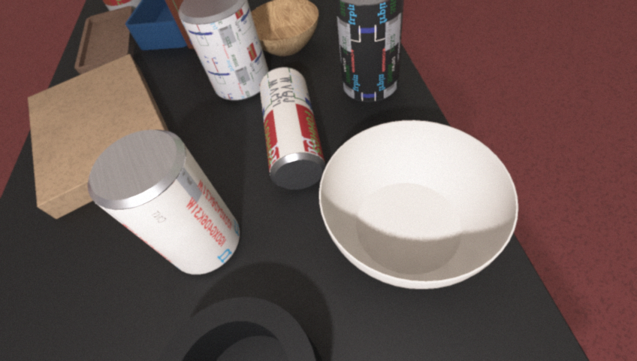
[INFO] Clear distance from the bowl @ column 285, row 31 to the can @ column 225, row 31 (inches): 0.2
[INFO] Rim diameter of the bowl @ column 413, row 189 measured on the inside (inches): 5.5
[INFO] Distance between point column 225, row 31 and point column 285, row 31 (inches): 6.2
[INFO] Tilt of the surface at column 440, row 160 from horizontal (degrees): 62
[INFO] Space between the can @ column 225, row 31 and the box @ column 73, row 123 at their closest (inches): 2.9
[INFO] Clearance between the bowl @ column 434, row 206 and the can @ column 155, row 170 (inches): 3.2
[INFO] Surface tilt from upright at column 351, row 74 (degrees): 0
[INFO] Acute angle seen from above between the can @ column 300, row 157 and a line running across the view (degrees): 80
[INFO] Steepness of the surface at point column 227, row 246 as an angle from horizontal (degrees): 90
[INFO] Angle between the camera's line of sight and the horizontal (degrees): 54
